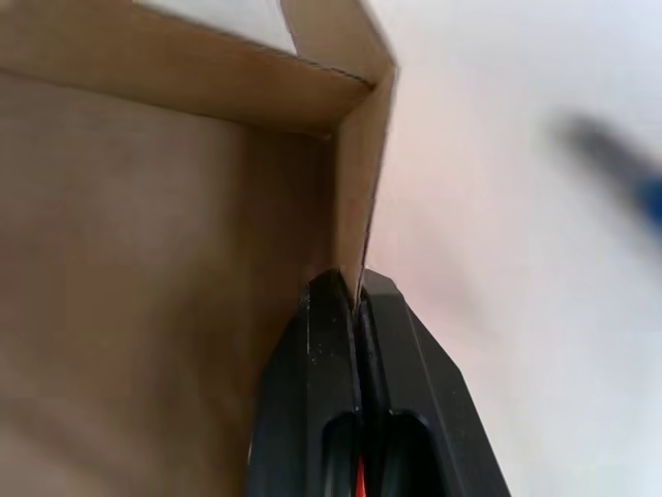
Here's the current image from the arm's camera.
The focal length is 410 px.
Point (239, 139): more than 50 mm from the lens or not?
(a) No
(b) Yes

b

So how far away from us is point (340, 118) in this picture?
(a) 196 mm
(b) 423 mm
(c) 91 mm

c

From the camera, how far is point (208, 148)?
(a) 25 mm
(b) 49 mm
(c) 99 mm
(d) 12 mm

c

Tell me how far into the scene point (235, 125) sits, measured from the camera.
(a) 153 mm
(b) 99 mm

b

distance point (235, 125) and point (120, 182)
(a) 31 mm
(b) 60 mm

a

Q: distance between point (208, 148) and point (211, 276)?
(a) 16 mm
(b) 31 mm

b

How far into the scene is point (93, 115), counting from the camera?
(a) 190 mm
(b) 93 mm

b

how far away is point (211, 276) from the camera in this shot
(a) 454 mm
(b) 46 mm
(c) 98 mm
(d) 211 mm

c

